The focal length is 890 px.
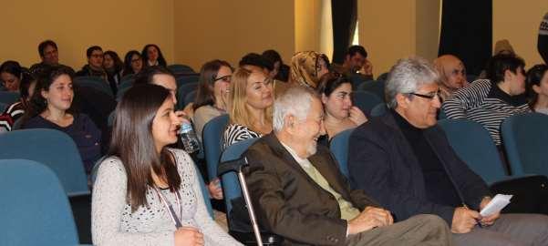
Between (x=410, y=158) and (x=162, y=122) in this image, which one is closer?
(x=162, y=122)

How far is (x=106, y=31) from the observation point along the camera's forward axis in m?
12.9

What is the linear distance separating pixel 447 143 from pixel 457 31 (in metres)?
6.59

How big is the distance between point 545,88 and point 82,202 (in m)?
3.31

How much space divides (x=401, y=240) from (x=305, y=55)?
13.0ft

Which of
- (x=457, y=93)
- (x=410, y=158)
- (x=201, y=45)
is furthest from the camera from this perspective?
(x=201, y=45)

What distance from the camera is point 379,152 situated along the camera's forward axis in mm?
3811

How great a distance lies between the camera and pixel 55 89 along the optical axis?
500 cm

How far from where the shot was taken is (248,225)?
338 centimetres

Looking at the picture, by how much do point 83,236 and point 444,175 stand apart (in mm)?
1625

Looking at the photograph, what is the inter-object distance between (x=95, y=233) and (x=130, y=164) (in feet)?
0.86

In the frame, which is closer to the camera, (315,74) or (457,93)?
(457,93)

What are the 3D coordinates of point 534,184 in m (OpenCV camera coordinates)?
(1.27, 0.30, 4.35)

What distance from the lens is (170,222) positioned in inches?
121

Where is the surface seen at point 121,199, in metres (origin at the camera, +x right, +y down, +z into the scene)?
(-0.50, 0.25, 2.95)

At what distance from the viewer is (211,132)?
185 inches

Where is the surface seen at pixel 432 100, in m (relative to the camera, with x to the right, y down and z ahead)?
(0.71, -0.10, 3.96)

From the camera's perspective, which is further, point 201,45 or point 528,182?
point 201,45

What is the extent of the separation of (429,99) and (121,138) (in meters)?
1.53

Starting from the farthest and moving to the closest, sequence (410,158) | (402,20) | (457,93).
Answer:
(402,20) → (457,93) → (410,158)

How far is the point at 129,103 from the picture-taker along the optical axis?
3.05 meters

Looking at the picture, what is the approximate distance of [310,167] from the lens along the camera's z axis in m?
3.60

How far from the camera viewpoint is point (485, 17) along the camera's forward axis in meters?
10.3
